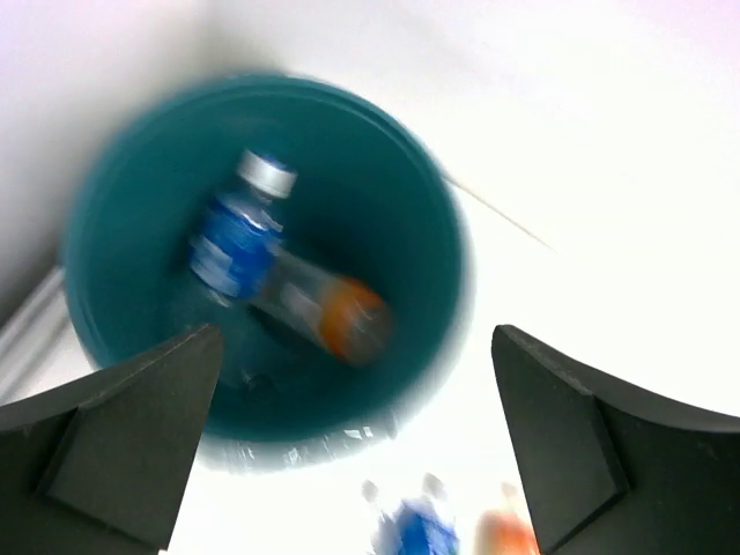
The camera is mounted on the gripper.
### Determine whether the surface at (120,179) or the surface at (369,75) is closer to the camera.
the surface at (120,179)

### Point to the bin. If something is missing from the image, reply 'none'.
(428,231)

